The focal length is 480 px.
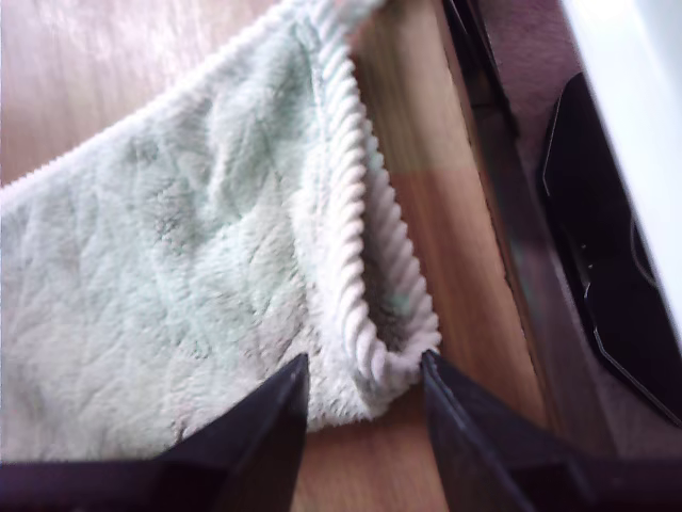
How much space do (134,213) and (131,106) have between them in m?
0.045

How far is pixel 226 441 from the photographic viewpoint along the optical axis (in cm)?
8.6

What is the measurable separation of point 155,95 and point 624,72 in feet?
0.539

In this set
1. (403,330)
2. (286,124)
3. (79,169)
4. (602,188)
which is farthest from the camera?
(602,188)

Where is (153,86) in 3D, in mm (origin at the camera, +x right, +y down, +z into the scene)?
(-78, -70, 194)

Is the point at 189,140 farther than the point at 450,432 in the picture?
Yes

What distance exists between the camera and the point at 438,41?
0.147 meters

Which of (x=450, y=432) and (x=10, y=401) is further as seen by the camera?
(x=10, y=401)

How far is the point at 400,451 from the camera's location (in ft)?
0.487

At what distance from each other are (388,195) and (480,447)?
0.269ft

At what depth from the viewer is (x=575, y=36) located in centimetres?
13.2

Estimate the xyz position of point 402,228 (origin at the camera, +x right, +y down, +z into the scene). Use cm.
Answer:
(1.6, -1.0, 14.6)

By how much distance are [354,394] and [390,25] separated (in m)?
0.116

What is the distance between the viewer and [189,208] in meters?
0.181

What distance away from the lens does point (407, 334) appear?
141mm

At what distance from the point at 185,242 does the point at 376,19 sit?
102 millimetres

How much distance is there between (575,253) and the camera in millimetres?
703

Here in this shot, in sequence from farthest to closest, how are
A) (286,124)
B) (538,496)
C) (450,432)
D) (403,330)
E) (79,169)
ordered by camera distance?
(79,169) → (286,124) → (403,330) → (450,432) → (538,496)

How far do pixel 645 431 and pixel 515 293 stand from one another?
0.672 m

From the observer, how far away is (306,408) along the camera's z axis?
4.89 inches

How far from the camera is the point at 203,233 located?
0.582 ft

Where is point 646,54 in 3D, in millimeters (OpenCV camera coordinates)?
(76, -52, 122)

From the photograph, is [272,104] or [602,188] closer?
[272,104]
